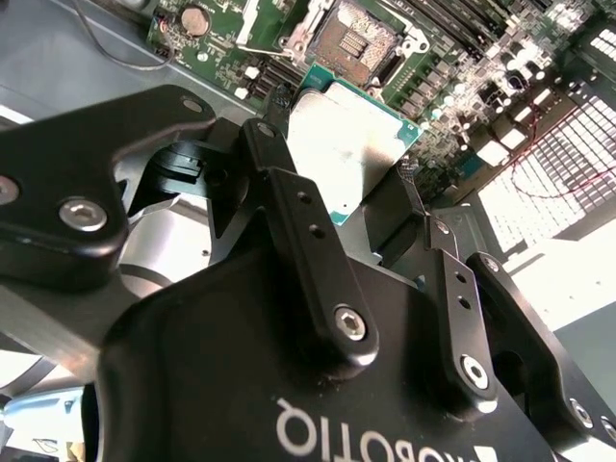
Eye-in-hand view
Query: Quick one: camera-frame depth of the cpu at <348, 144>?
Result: 151 mm
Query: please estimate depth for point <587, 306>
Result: 529 mm
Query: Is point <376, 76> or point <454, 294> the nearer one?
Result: point <454, 294>
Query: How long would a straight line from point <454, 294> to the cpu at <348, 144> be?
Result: 77 mm
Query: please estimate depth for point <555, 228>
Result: 256 mm
